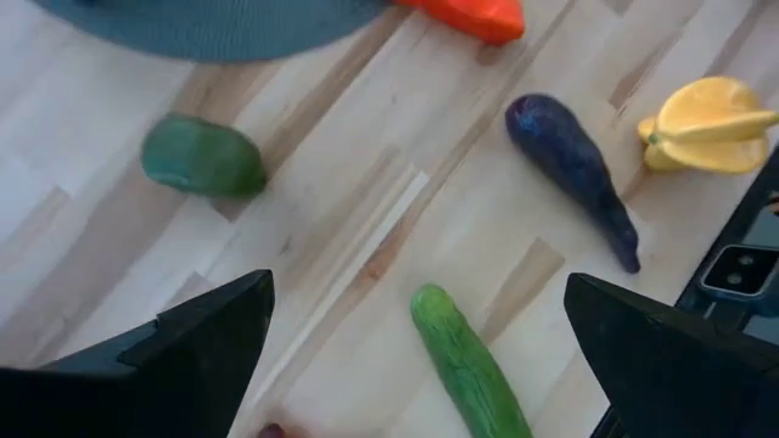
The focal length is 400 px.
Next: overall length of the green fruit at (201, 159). About 7.2 centimetres.
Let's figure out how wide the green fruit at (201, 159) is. About 4.2 centimetres.
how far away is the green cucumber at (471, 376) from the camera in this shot About 26.2 centimetres.
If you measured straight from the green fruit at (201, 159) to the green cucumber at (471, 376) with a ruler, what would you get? About 21.7 centimetres.
